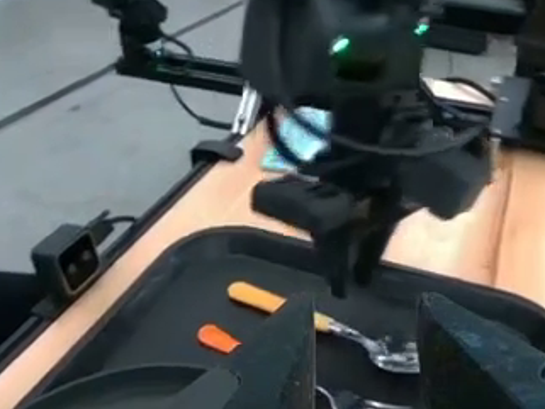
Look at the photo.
<question>what is distance of point (311, 229) to the camera
Answer in inches. Number only.</question>
<answer>12.5</answer>
<question>In terms of distance from the camera, by what margin does point (19, 106) exceed point (199, 175) (inches)? Number only.</question>
<answer>83.0</answer>
<question>Depth estimate for point (484, 358), please. Answer in inches. Number only.</question>
<answer>2.8</answer>
<question>what is distance between point (235, 396) and point (484, 358)
Answer in inches. Number only.</question>
<answer>1.4</answer>
<question>Distance of point (235, 396) from the lens (inches)? Number only.</question>
<answer>2.5</answer>
<question>Check: point (411, 338) nearer than 30 inches to camera? Return a boolean.</question>
<answer>True</answer>
<question>Depth estimate for point (248, 187), please. Answer in inches. Number only.</question>
<answer>24.4</answer>
<question>Any idea how far point (311, 229) is from point (19, 106) (inches)? Number only.</question>
<answer>109.0</answer>
